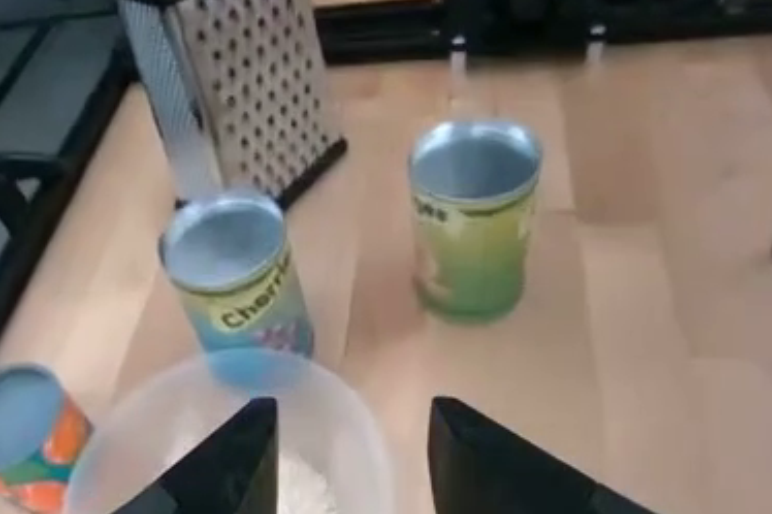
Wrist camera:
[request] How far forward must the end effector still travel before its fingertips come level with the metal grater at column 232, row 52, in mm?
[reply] approximately 335 millimeters
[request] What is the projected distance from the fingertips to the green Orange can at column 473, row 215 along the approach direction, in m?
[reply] approximately 0.230 meters
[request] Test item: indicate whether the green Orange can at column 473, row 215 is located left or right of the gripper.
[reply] right
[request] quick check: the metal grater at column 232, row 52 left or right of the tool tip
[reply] left
